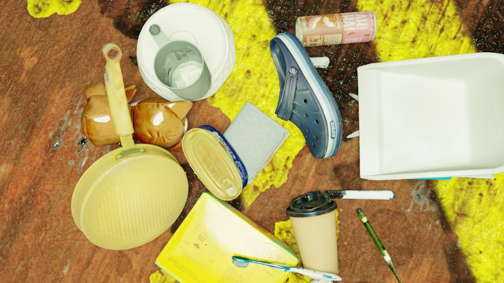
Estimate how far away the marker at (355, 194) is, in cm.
68.7
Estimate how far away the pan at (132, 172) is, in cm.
60.1
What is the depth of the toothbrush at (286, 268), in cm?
61.7
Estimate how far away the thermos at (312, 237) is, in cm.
65.6
